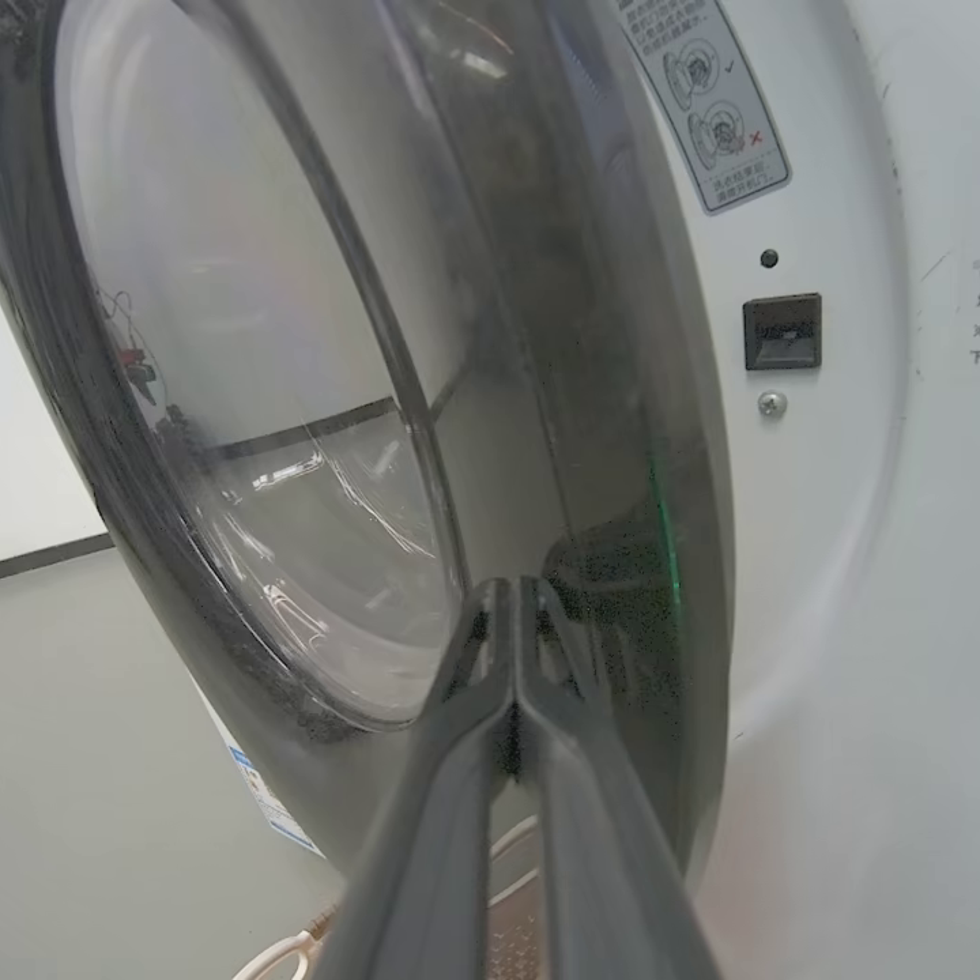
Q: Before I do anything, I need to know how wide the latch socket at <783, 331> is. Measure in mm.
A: 22 millimetres
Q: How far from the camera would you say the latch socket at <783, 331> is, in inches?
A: 8.2 inches
